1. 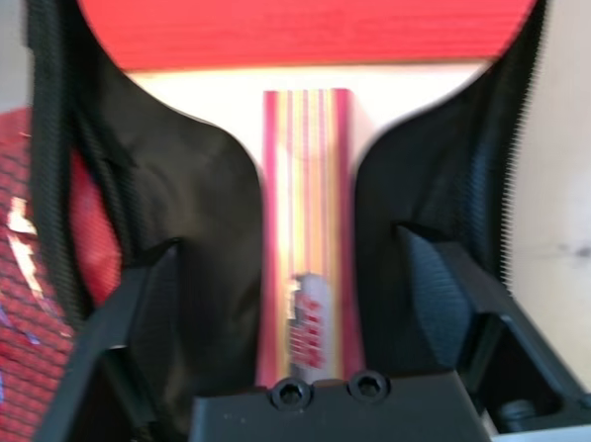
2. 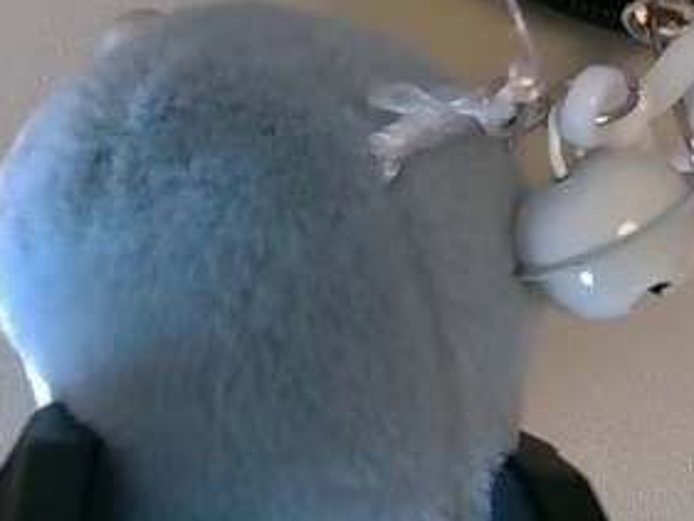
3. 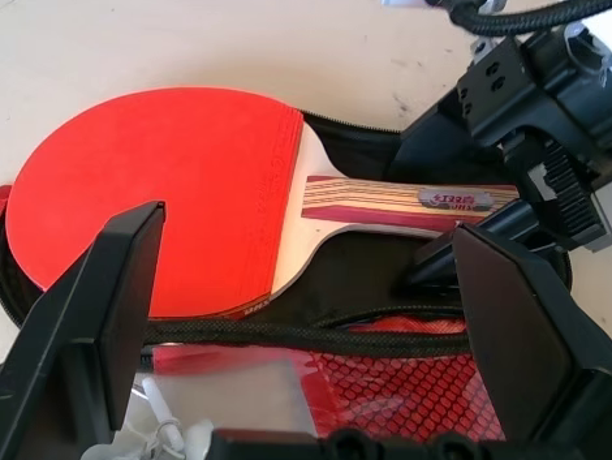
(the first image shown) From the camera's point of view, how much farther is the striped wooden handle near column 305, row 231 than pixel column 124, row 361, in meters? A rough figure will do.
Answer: 0.03 m.
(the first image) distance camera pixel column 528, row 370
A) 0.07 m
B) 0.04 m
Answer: A)
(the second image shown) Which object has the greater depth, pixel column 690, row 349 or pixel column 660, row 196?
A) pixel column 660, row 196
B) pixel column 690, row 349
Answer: B)
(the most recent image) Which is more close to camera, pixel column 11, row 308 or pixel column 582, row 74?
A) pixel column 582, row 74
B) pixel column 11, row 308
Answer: A)
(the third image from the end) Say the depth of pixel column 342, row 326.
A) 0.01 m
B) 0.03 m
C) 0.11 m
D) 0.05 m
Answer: C)
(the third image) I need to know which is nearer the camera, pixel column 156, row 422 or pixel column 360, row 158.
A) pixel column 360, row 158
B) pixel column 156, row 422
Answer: B)
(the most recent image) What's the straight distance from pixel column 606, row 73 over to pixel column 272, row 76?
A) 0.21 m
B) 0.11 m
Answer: A)
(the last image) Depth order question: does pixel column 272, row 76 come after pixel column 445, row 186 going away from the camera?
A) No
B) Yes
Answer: B)
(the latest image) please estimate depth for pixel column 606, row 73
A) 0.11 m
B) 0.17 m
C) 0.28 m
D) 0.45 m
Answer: B)
